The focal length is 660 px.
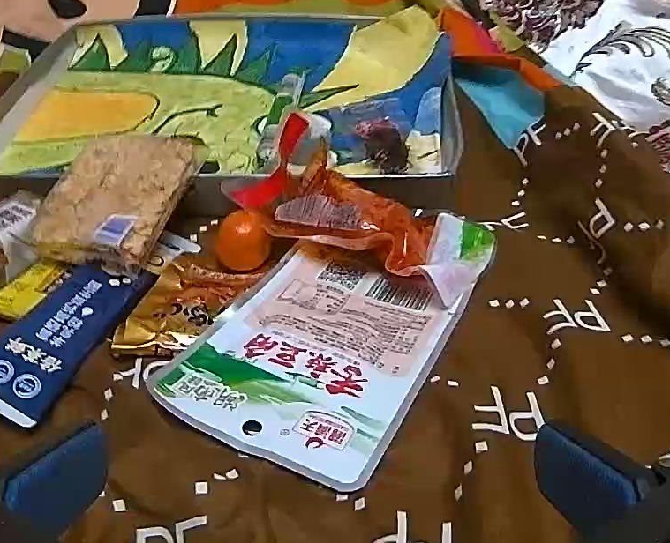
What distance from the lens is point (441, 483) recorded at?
0.727 ft

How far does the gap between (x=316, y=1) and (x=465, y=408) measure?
0.482 m

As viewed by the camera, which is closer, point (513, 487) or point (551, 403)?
point (513, 487)

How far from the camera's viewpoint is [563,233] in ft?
1.164

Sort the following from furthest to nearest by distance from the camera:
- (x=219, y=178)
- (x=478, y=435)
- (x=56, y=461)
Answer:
1. (x=219, y=178)
2. (x=478, y=435)
3. (x=56, y=461)

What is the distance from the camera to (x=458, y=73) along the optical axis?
0.497 m

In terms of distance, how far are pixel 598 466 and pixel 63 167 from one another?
443 millimetres

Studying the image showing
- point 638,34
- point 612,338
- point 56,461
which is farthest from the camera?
point 638,34

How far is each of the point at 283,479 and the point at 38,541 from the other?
166 millimetres

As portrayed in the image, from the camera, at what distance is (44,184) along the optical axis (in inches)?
15.41

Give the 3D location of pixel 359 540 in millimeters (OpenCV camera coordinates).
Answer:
(9, 90, 207)

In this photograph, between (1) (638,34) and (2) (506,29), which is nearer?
(1) (638,34)

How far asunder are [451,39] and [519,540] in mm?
420

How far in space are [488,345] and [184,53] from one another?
41.9 cm

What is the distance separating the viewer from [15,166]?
457mm

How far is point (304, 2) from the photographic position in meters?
0.602

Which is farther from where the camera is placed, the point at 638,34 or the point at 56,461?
the point at 638,34

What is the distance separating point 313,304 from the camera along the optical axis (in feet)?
1.030

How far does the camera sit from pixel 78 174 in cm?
35.9

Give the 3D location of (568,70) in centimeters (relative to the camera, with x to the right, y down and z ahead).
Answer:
(19.5, -16.7, 50.9)

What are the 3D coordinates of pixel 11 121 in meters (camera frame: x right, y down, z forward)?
(-0.265, -0.123, 0.485)

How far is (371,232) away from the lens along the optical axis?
31.7 cm

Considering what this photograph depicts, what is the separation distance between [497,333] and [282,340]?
0.095 metres
